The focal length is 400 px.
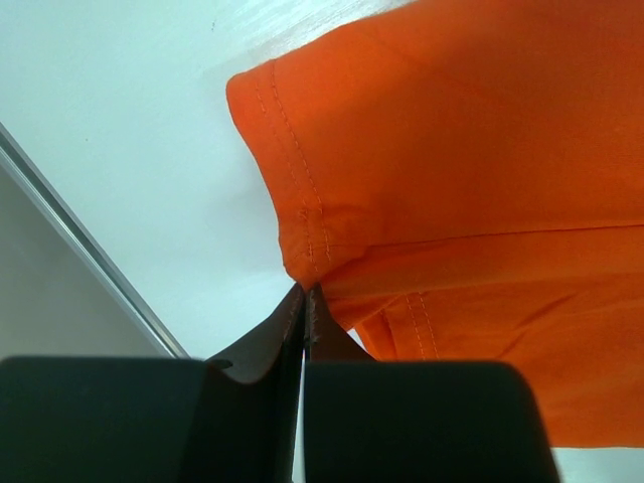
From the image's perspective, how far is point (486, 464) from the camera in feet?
0.10

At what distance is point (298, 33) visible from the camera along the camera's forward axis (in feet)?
0.44

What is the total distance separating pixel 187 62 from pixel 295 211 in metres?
0.07

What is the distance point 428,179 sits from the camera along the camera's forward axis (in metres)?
0.14

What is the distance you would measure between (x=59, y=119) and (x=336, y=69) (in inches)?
5.20

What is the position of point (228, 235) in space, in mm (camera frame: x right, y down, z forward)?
(-44, -4, 185)

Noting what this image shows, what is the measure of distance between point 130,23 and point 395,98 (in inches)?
4.09

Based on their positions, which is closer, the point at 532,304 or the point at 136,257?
the point at 532,304

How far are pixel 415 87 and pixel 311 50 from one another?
3.6cm

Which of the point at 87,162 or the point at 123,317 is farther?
the point at 123,317

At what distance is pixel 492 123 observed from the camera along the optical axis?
0.419 ft

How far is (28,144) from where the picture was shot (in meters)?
0.19

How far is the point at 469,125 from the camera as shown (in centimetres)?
12.9

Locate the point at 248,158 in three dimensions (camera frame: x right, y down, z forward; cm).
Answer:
(-3.0, -3.6, 16.2)

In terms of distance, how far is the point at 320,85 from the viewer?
13.2 centimetres

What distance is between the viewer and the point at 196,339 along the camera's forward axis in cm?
22.8

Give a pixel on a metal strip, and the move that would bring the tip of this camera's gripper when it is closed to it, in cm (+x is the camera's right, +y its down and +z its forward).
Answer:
[91, 251], offset (-12.8, -1.3, 7.8)

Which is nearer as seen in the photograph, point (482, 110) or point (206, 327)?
point (482, 110)
